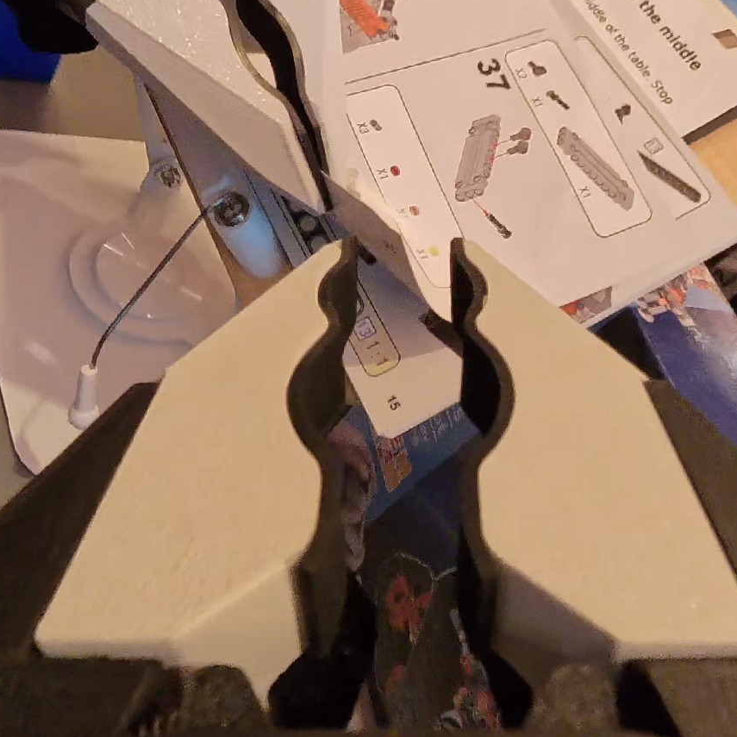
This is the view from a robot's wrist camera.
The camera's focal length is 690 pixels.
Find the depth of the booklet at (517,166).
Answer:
roughly 21.2 centimeters
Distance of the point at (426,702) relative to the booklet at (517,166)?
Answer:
roughly 22.0 centimeters
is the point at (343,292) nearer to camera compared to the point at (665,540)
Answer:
nope
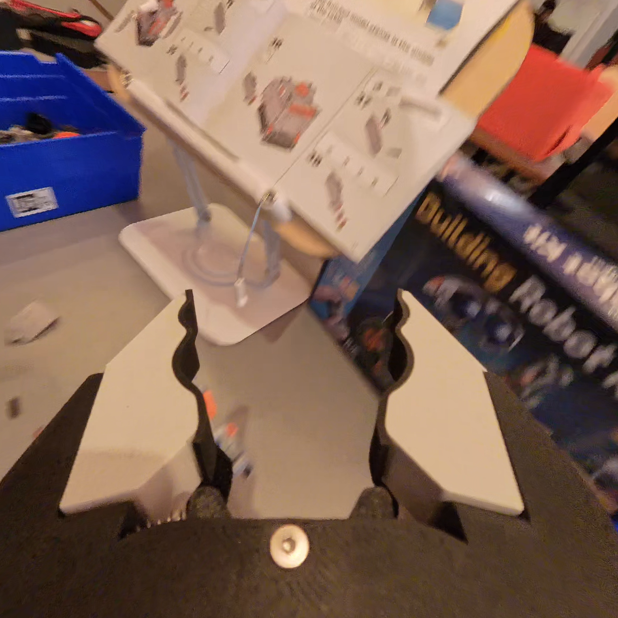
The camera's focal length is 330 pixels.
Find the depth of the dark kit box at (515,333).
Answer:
roughly 24.6 centimeters
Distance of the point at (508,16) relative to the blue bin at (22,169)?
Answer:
roughly 45.6 centimeters
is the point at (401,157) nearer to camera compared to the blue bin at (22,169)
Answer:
yep
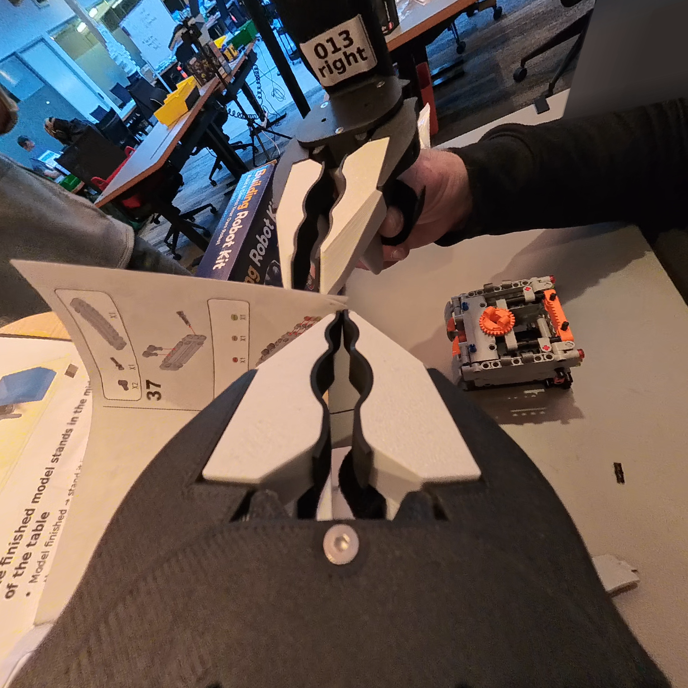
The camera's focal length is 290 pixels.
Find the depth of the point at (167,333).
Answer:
roughly 14.6 centimeters
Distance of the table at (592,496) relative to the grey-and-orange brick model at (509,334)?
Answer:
roughly 16.1 centimeters
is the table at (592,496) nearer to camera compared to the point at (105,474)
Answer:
nope
